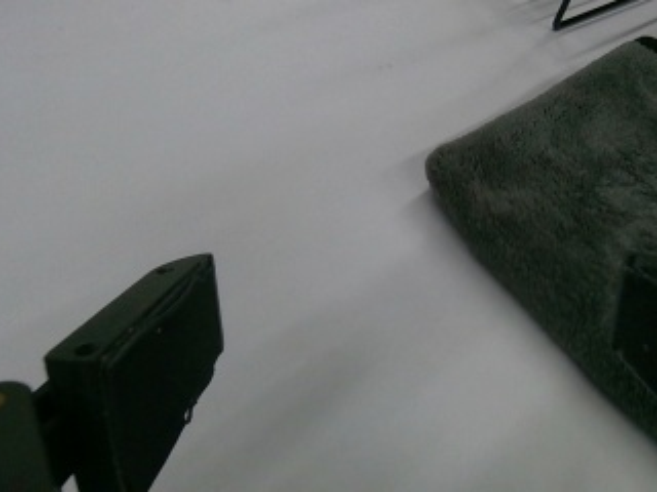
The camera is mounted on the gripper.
Camera distance of the surface at <469, 415>?
Options: 21.5 cm | 14.9 cm
14.9 cm
Camera distance of the surface at <569, 402>?
Options: 15.1 cm | 22.3 cm
15.1 cm
Camera distance of the surface at <72, 298>?
Options: 61.2 cm | 116.7 cm | 32.1 cm | 16.8 cm
16.8 cm
